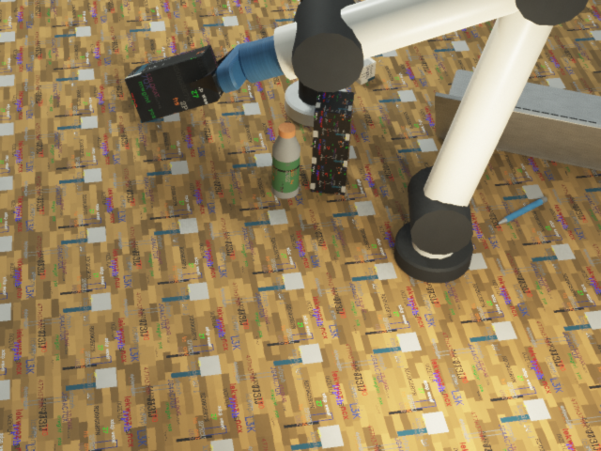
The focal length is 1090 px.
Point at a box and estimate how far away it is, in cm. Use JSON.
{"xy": [331, 142], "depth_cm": 195.3}
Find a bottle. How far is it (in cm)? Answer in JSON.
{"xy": [285, 163], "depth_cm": 196.4}
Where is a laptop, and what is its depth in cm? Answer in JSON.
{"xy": [538, 127], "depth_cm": 198.0}
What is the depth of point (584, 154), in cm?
205.3
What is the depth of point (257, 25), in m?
2.440
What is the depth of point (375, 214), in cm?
200.1
